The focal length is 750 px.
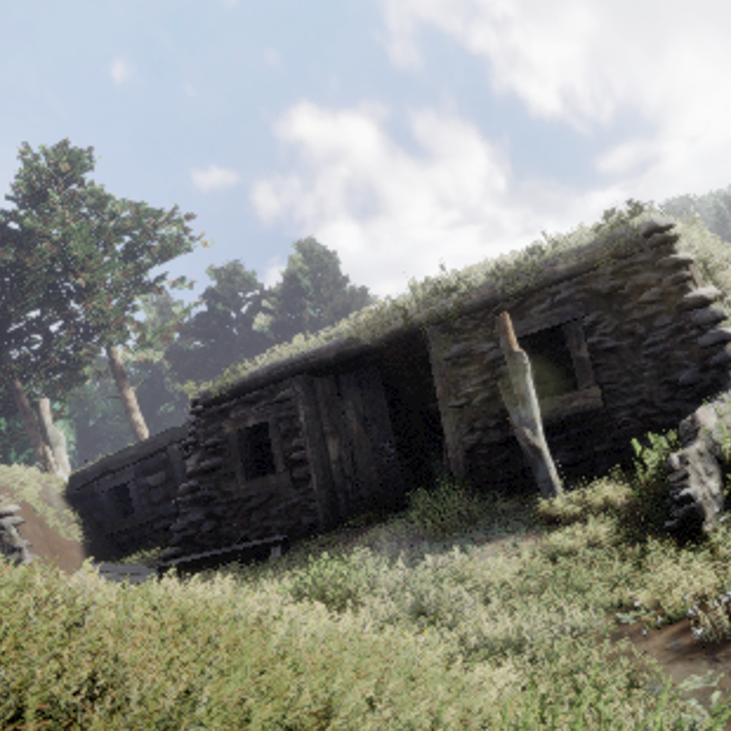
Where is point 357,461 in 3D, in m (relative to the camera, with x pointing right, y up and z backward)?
(-0.08, -1.55, -11.96)

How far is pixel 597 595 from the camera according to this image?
186 inches

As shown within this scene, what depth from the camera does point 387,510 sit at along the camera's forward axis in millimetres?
11843

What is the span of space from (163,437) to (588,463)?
1122 cm

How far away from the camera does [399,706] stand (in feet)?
9.73

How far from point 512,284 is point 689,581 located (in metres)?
5.87

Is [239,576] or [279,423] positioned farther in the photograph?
[279,423]

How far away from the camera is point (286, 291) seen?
170ft

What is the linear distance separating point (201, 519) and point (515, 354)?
7.41m

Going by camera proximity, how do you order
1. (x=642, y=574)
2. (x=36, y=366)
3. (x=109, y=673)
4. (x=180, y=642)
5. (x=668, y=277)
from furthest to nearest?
(x=36, y=366), (x=668, y=277), (x=642, y=574), (x=180, y=642), (x=109, y=673)

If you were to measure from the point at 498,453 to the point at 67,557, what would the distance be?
1042cm

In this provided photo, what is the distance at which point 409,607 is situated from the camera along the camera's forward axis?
604 cm

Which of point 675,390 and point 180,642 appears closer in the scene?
point 180,642

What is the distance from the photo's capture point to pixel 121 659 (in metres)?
2.18

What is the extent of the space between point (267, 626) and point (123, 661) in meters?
1.22

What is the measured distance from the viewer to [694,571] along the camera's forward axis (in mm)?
4685

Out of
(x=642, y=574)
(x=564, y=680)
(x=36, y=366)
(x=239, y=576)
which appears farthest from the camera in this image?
(x=36, y=366)

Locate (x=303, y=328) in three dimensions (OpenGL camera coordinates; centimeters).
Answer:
(-380, 210, -5174)

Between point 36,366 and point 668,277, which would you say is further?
point 36,366

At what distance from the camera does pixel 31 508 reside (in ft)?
54.5

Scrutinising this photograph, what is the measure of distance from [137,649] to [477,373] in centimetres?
824

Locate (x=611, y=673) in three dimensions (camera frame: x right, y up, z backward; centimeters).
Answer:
(135, -169, -382)

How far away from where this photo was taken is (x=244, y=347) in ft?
167
